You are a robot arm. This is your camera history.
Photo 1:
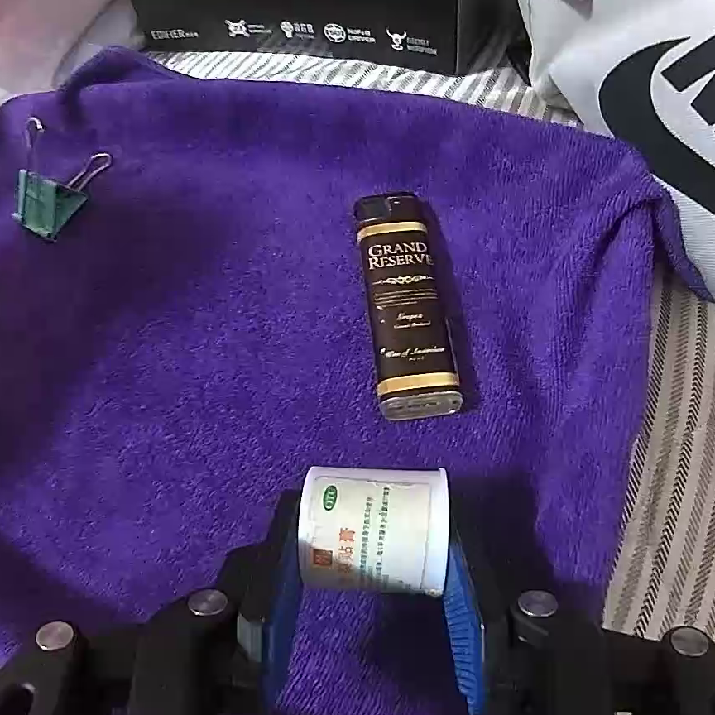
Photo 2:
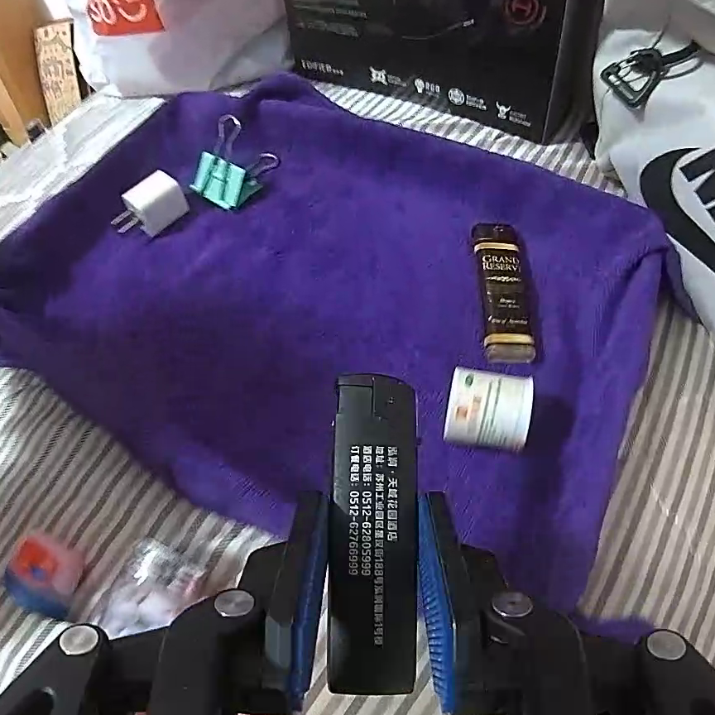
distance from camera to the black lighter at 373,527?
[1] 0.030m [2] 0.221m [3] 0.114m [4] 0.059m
[3]
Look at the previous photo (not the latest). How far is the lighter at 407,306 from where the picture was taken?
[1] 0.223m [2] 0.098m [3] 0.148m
[3]
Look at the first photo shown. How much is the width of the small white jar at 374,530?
0.032m
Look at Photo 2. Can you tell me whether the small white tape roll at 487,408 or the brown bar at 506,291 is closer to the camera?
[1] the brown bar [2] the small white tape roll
[2]
